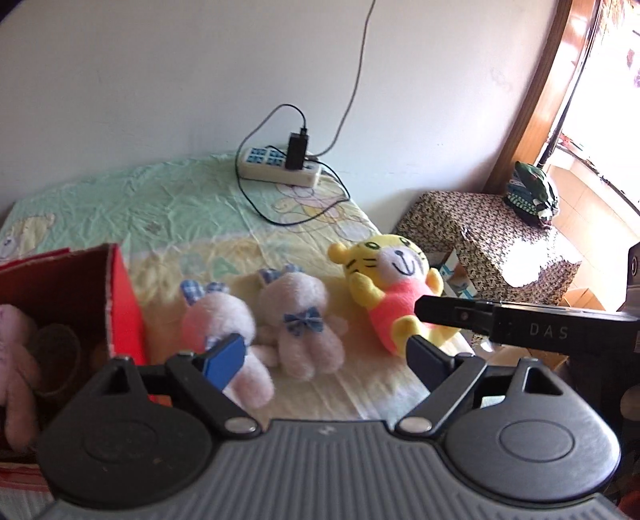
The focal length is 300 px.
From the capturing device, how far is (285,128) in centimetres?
66.6

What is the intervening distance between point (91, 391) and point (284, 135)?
28.26 inches

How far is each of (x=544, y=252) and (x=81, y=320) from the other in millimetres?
1322

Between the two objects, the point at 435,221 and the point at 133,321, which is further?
the point at 435,221

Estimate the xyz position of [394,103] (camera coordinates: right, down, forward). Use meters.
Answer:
(0.185, -0.464, 0.742)

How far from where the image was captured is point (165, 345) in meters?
0.295

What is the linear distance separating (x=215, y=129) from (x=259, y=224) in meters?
0.295

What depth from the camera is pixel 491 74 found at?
779mm

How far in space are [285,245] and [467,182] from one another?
3.408 feet

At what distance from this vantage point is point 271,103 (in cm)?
60.2

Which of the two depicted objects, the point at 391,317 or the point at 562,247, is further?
the point at 562,247

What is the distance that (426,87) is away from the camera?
29.09 inches

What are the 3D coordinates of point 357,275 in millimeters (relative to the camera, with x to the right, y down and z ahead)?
(32, 10, 344)

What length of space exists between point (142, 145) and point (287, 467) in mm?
687

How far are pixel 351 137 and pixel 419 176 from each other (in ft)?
1.170

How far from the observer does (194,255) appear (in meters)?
0.403

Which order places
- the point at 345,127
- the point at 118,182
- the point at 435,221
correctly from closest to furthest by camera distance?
1. the point at 118,182
2. the point at 345,127
3. the point at 435,221

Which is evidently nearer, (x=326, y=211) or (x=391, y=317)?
(x=391, y=317)

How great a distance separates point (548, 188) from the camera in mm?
1015

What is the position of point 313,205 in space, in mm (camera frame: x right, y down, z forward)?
(-30, -115, 553)

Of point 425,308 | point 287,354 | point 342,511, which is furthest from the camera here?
point 287,354

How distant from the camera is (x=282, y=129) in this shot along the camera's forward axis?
0.665 metres

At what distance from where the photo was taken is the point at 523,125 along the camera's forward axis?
985 mm
